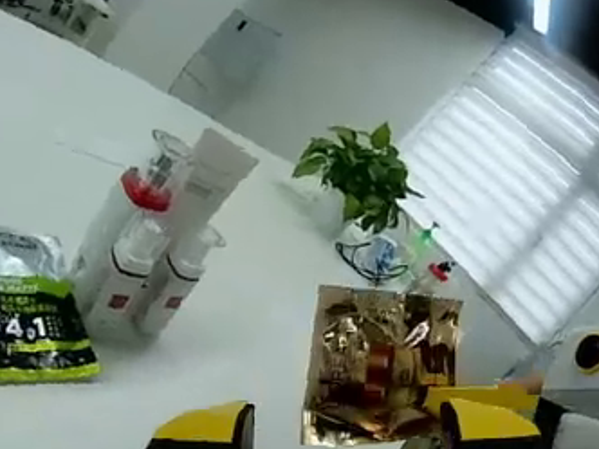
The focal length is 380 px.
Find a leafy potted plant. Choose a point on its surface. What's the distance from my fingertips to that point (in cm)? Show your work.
Where the fingertips would meet: at (335, 378), depth ≈ 12.4 cm
Leafy potted plant: at (358, 163), depth ≈ 109.9 cm
Forward = object depth − fingertip depth = 109.9 − 12.4 = 97.5 cm
Right of the fingertips ≈ 4.7 cm
Down from the fingertips ≈ -25.0 cm
Distance = √(forward² + right² + down²) = √(97.5² + 4.7² + (-25.0)²) = 100.8 cm
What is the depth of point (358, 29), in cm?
293.5
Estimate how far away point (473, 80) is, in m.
2.562
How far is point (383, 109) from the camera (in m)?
2.755
